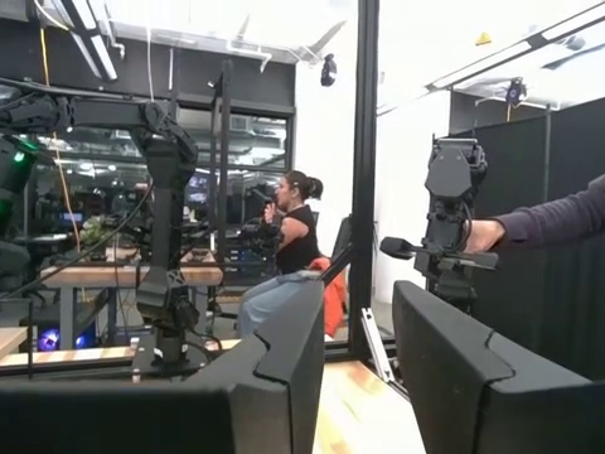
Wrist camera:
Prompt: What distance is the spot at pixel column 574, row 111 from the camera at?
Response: Approx. 208 cm.

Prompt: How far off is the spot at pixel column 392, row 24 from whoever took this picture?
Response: Approx. 343 cm.

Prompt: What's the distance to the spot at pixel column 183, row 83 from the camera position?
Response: Approx. 403 cm.

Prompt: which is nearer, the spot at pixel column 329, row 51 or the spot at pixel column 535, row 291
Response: The spot at pixel column 535, row 291.

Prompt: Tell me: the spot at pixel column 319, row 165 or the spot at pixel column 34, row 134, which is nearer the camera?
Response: The spot at pixel column 34, row 134.

